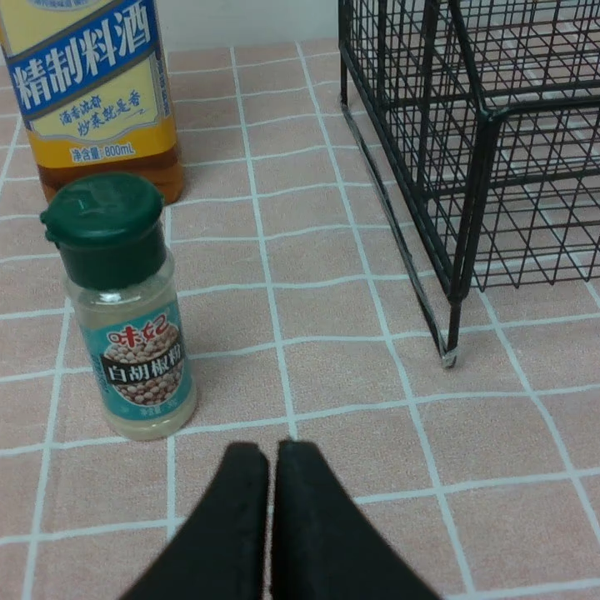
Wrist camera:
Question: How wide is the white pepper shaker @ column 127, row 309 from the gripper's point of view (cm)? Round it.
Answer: 4

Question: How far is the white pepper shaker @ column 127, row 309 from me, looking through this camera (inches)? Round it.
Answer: 10

